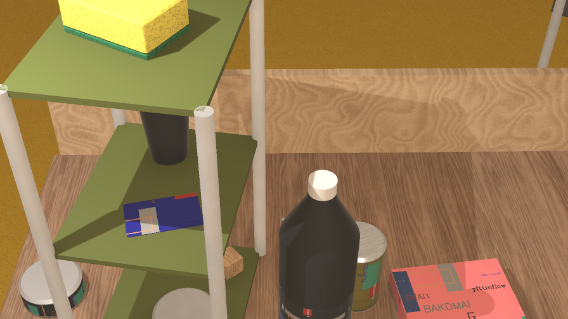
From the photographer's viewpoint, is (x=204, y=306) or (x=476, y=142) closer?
(x=204, y=306)

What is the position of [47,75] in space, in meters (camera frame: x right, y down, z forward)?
(-0.215, -0.076, 0.654)

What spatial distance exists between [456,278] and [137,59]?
55.5 centimetres

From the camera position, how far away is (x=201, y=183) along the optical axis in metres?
0.66

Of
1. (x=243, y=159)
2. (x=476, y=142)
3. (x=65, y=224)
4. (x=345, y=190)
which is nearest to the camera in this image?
(x=65, y=224)

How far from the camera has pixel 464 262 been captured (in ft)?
3.33

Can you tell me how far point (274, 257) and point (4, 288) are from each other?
1.33 meters

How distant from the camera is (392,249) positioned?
3.551ft

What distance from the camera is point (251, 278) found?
1.03 m

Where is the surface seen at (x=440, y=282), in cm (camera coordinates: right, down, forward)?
(21.4, 16.9, 98.8)

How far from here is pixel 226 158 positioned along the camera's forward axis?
898mm

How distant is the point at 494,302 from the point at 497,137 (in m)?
0.44

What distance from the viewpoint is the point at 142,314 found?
976mm

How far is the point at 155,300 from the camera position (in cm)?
99.5

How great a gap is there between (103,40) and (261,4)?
19.5cm

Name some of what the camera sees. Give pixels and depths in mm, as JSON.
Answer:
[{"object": "block", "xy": [232, 262], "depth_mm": 1010}, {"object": "can", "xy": [39, 290], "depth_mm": 970}, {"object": "card", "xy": [162, 214], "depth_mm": 819}, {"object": "bottle", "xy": [318, 254], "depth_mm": 749}]

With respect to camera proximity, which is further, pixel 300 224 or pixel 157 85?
pixel 300 224

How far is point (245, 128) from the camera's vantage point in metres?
1.29
